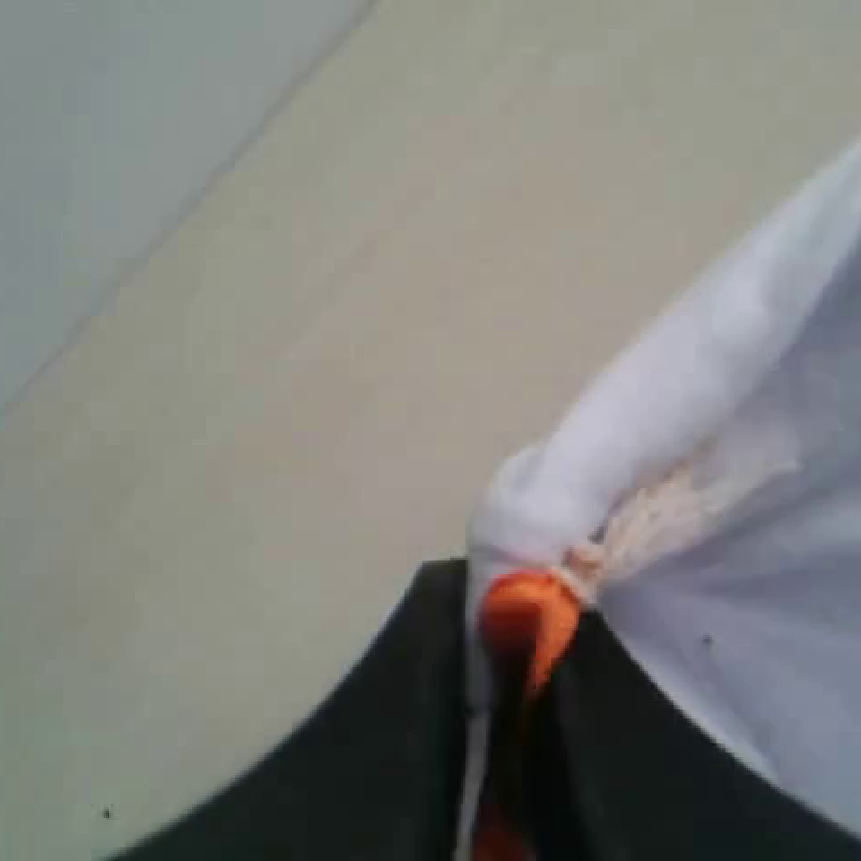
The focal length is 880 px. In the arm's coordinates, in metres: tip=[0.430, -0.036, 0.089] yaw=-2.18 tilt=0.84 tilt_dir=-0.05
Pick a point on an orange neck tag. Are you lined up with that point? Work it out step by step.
Orange neck tag: pixel (526, 619)
Spot straight below the gripper: (712, 652)
Error right in the picture ~ 0.016 m (measured parallel to the ground, though from here the point appears left of the landing spot)
Error up in the picture ~ -0.001 m
Picture right, in the arm's axes = (cos(yaw), sin(yaw)) = (cos(-2.18), sin(-2.18)) = (-0.572, -0.820)
Picture up, in the arm's axes = (-sin(yaw), cos(yaw)) = (0.820, -0.572)
Move = error right * picture right + error up * picture up = 0.016 * (-0.572, -0.820) + (-0.001) * (0.820, -0.572) = (-0.010, -0.013) m
New position = tip + move = (0.430, -0.036) + (-0.010, -0.013) = (0.420, -0.049) m
Length of the move = sqrt((-0.010)**2 + (-0.013)**2) = 0.016 m
Lined up (within 0.02 m)? 0.016 < 0.02, so yes
